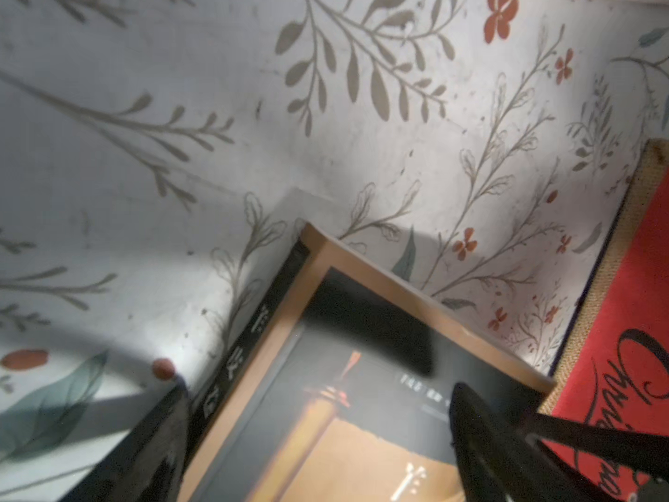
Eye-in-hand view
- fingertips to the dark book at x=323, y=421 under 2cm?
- Yes.
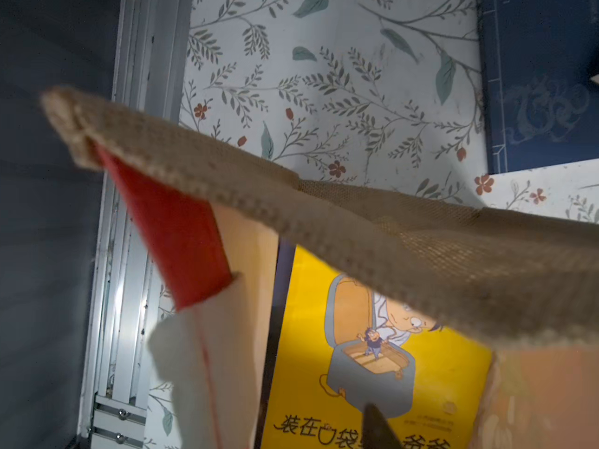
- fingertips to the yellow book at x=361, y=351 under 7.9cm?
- No.
